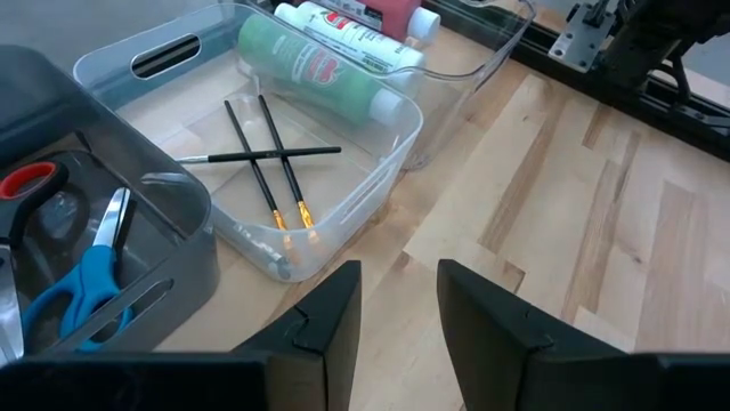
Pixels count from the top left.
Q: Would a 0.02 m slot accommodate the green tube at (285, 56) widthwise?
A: no
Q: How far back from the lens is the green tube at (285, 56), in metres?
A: approximately 0.321 m
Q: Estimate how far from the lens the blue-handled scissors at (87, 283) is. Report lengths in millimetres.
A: approximately 212 mm
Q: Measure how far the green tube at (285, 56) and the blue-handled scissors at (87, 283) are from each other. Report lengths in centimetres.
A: approximately 22.7 cm
